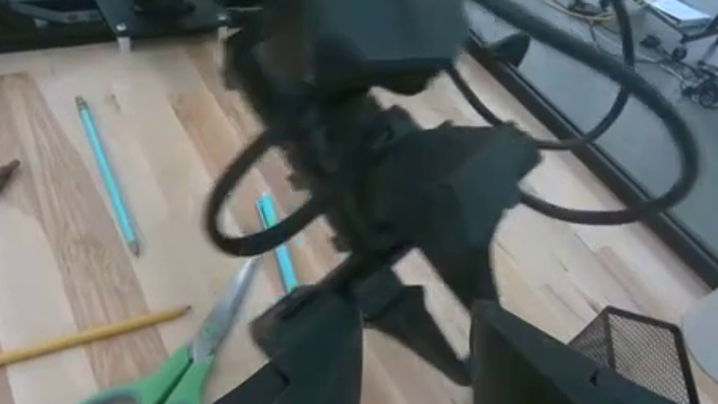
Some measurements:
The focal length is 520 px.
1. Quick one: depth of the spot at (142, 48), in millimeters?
557
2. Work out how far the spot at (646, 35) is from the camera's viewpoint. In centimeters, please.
279.3
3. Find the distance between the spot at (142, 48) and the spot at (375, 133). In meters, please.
0.413
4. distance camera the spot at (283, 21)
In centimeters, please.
18.8
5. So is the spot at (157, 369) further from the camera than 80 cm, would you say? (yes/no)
no
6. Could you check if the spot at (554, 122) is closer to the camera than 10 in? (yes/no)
no
